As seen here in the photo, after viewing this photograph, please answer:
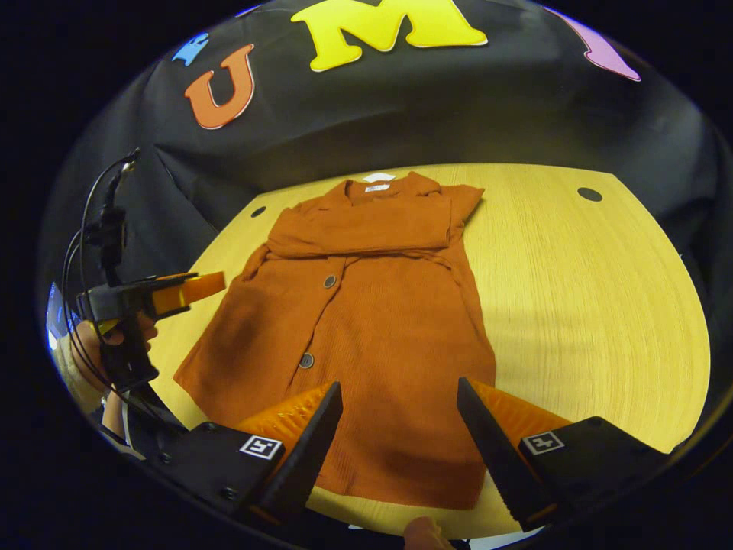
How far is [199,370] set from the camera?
1.035 feet

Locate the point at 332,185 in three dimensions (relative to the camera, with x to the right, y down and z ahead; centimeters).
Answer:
(-10.1, -28.4, 64.3)

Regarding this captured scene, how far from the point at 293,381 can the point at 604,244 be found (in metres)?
0.488

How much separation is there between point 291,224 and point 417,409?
45.2 cm

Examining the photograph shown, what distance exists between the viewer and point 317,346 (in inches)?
10.99

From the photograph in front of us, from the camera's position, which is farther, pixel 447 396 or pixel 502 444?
pixel 447 396

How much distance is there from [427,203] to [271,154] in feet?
1.722

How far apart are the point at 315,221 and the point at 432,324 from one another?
34.1 cm

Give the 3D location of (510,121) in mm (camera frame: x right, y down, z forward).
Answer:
(294, -386, 364)

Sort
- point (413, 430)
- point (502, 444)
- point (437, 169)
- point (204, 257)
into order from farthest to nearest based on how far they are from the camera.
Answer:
point (204, 257) > point (437, 169) > point (413, 430) > point (502, 444)

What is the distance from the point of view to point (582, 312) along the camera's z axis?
0.198 metres

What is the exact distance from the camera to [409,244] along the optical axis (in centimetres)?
33.1

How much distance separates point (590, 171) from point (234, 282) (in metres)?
0.863

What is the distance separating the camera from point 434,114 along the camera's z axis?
41.2 centimetres

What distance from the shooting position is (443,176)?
1.631 ft

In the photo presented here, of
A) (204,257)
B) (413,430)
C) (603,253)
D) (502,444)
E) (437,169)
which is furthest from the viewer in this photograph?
(204,257)

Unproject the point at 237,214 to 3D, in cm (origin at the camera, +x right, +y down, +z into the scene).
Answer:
(-52.7, -27.4, 86.3)

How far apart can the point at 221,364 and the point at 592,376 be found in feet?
1.589

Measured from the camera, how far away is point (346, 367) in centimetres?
24.9

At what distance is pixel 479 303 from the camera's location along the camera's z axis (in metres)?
0.260

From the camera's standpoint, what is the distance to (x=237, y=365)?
0.985ft

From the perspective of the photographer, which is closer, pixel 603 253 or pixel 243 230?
pixel 603 253

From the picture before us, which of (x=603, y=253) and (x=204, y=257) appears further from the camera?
(x=204, y=257)
